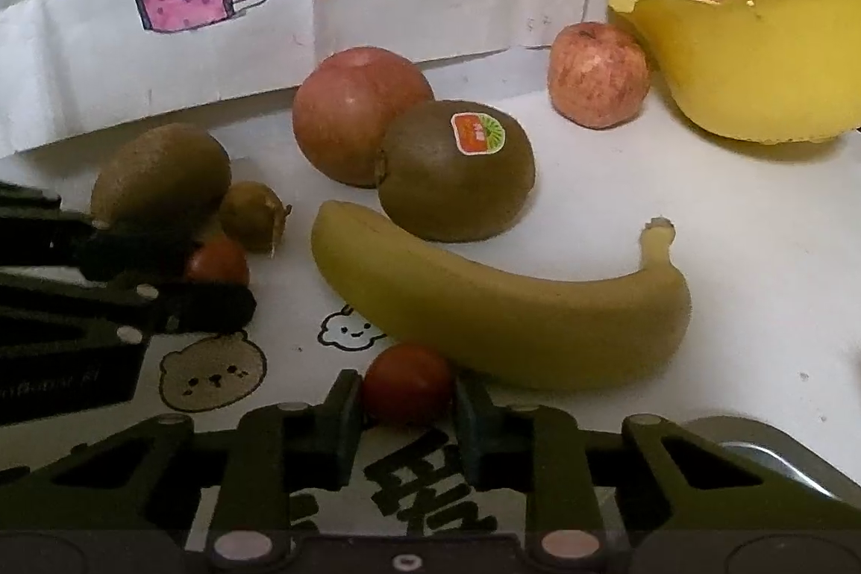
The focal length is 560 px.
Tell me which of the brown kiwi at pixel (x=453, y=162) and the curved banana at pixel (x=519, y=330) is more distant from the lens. brown kiwi
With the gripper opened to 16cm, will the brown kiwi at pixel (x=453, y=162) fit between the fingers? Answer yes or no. Yes.
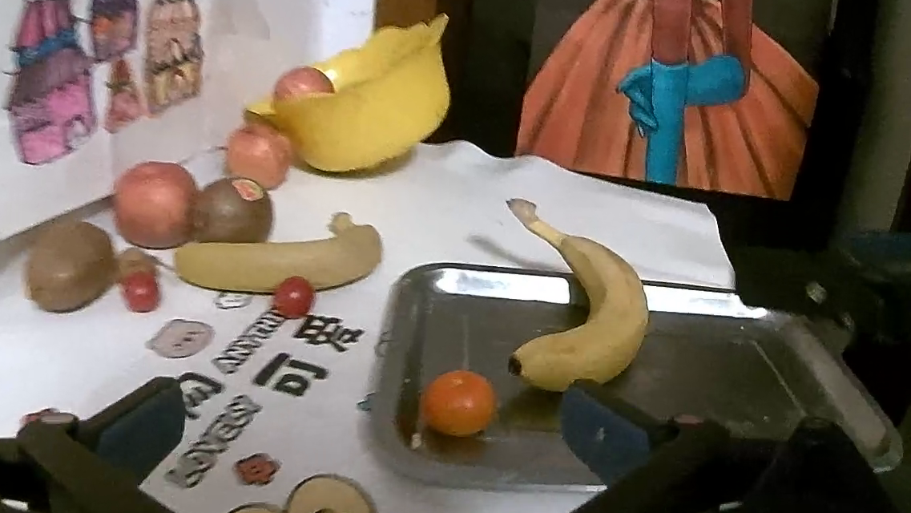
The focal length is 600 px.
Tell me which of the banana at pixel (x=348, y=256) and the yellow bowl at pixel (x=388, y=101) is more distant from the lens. yellow bowl
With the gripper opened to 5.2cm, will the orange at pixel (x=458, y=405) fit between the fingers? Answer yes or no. Yes.
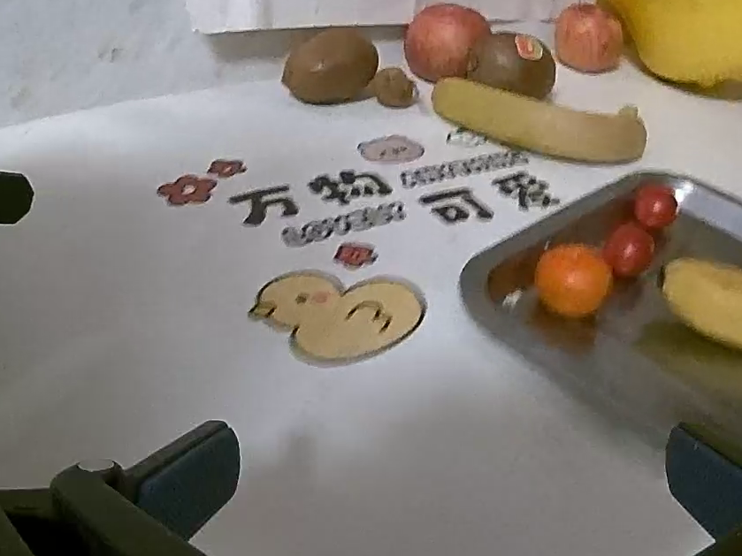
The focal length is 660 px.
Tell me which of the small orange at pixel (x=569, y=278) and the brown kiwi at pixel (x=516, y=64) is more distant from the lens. brown kiwi
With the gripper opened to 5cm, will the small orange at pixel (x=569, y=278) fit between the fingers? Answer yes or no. Yes.
